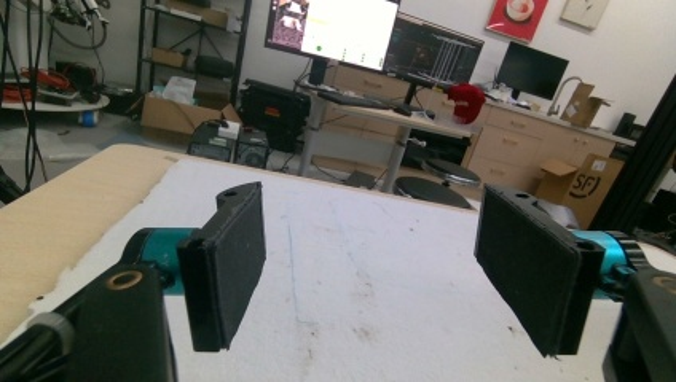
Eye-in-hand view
Between the spot at (514, 237) and the spot at (627, 152), which is at greater depth? -> the spot at (627, 152)
Between the spot at (480, 32) and the spot at (459, 279), which is at greater depth? -> the spot at (480, 32)
Between the spot at (656, 54) and the spot at (423, 304), which is at greater depth? -> the spot at (656, 54)
